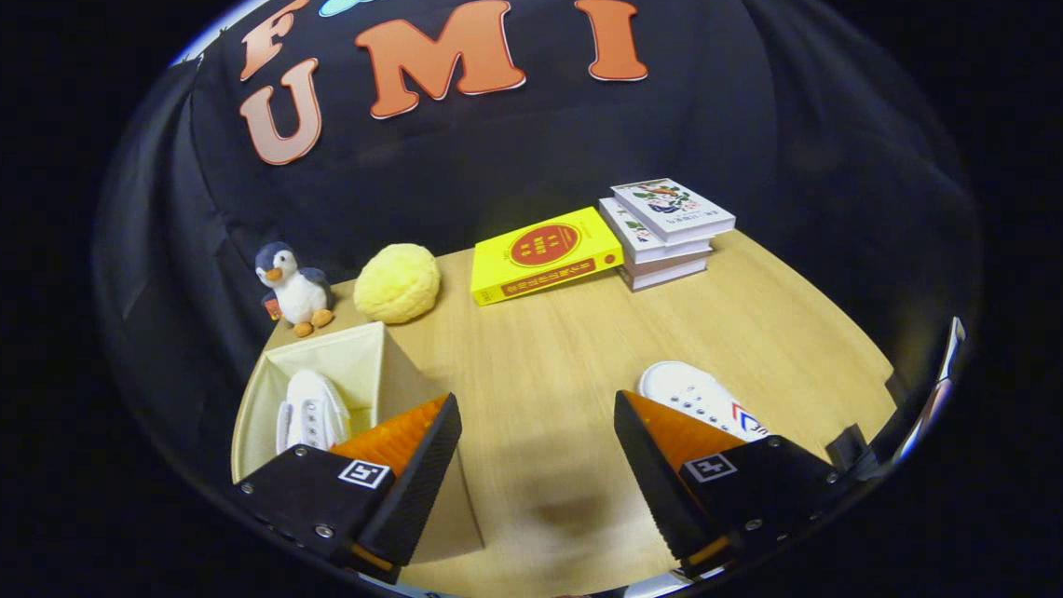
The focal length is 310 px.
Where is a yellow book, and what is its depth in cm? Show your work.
Location: (558, 250)
Edges: (472, 277), (612, 233)
Span in pixels = √((612 - 472)² + (277 - 233)²) = 147 px
Physical span ≈ 25.3 cm
Distance = focal length · physical span / span in pixels = 310 · 25.3 / 147 = 53.4 cm
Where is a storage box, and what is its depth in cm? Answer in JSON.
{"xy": [356, 354], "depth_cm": 26.6}
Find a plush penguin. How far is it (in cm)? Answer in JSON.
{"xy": [297, 284], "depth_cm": 47.2}
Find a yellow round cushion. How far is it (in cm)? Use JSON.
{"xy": [397, 284], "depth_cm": 44.9}
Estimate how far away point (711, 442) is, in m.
0.081
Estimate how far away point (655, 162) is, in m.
0.675
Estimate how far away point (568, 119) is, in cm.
59.7
